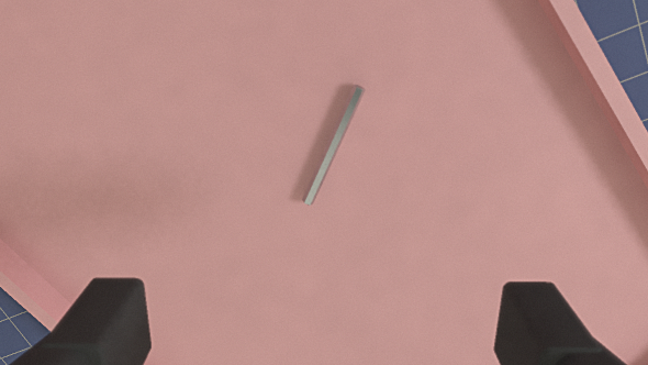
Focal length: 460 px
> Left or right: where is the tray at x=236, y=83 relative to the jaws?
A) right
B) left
B
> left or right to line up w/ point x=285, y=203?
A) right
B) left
B
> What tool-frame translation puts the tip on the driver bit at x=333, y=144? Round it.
right by 0cm; up by 2cm; forward by 6cm
